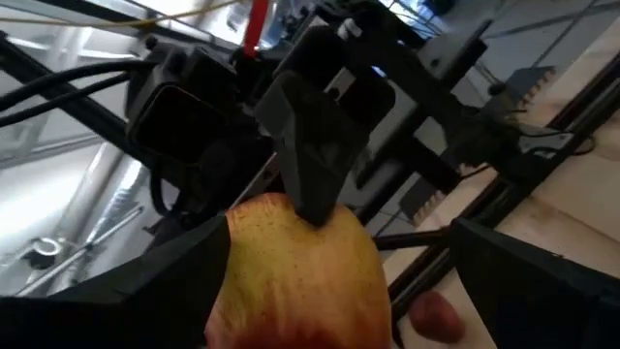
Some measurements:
In this image, the depth of the apple at (300, 271) is roughly 10.4 cm.
In this image, the depth of the spot at pixel (584, 196) is roughly 43.8 cm.
In this image, the depth of the spot at pixel (96, 159) is roughly 377.5 cm.
In this image, the depth of the spot at pixel (574, 269) is roughly 7.0 cm.
In this image, the depth of the spot at pixel (438, 264) is roughly 58.5 cm.
In this image, the depth of the spot at pixel (545, 16) is roughly 267.0 cm.
For the spot at pixel (429, 305) versus the spot at pixel (527, 55), closer to the camera is the spot at pixel (429, 305).
